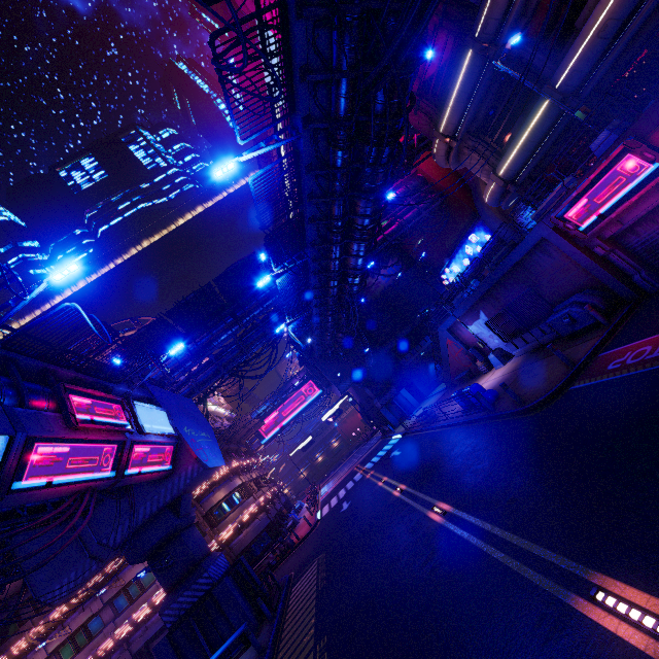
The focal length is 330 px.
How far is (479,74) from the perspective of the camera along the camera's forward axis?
17438 mm

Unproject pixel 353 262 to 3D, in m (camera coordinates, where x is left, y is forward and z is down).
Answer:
(-1.46, 19.88, -4.07)

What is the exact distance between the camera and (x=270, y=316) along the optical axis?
30.7 meters

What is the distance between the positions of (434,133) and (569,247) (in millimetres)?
12350

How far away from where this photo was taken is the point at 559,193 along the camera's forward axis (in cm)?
1316

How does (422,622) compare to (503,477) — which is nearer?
(422,622)

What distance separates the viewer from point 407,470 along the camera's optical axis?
19375 mm

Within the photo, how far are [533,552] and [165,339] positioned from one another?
27.4 metres

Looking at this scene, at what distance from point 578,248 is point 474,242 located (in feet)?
75.8

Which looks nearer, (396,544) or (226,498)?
(396,544)

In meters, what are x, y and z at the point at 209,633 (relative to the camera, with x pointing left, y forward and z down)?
(5.59, 15.36, 14.18)

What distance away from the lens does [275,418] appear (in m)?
56.8

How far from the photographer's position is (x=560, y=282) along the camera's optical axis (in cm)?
1541

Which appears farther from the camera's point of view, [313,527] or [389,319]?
[389,319]

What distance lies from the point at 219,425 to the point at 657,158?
152 ft

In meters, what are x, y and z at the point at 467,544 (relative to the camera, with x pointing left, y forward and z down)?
(-3.54, 8.42, 5.49)

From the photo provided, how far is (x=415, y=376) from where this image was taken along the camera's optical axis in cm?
3991

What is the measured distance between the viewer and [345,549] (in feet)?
52.5

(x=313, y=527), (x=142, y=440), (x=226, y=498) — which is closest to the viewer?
(x=142, y=440)

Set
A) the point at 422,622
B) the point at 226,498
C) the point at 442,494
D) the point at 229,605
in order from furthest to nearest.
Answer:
the point at 226,498 → the point at 229,605 → the point at 442,494 → the point at 422,622

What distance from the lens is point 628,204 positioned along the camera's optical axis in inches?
433

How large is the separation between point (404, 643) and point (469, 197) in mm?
36214

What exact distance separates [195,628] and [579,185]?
2444cm
